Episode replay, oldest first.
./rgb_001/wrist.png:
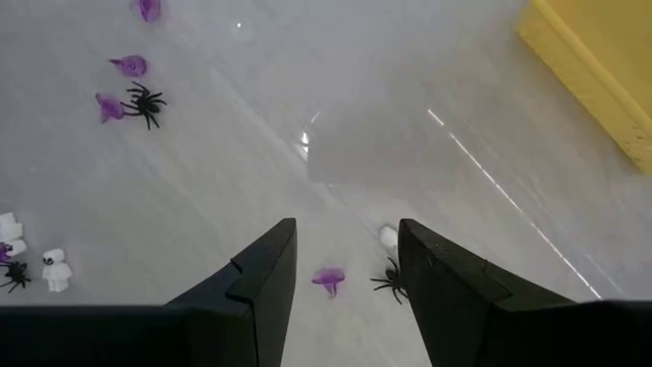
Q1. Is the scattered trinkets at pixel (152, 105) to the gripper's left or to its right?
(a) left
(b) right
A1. a

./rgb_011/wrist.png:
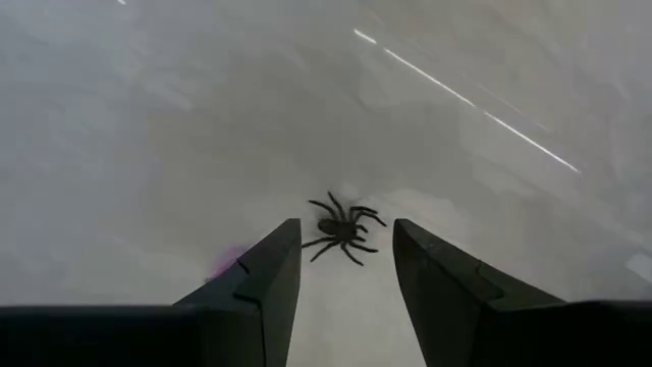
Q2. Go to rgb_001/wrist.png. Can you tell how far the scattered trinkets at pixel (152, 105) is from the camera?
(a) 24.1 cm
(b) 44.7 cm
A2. a

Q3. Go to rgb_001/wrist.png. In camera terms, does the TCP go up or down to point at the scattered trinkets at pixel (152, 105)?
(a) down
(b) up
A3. b

